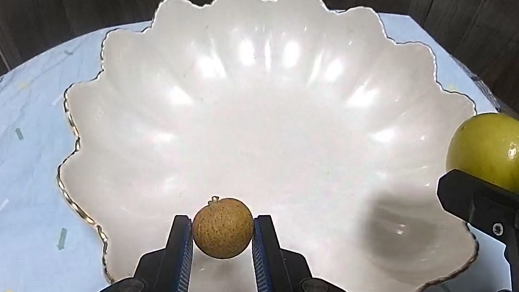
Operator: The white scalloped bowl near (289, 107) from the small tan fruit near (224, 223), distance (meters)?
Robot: about 0.182 meters
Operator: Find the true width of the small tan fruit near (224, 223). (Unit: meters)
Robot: about 0.022 meters
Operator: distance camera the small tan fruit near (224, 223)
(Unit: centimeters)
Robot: about 10.9 centimeters
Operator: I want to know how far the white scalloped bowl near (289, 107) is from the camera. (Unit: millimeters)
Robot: about 273 millimeters
